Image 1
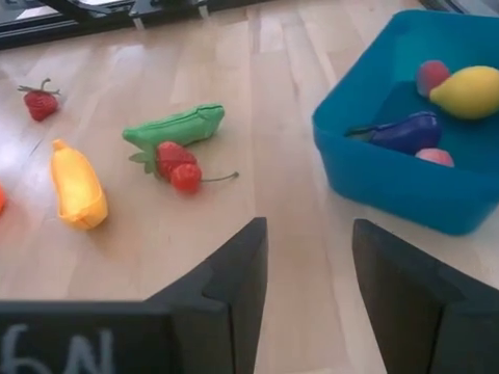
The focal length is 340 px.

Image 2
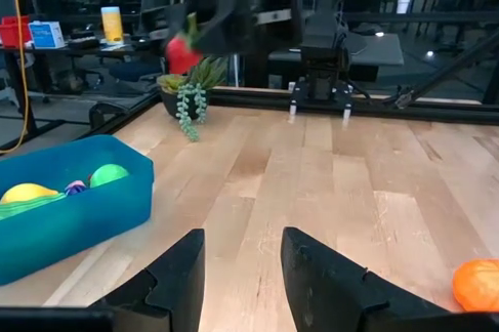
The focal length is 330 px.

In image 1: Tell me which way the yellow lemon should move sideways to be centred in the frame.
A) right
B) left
B

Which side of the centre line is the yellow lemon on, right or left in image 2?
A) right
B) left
B

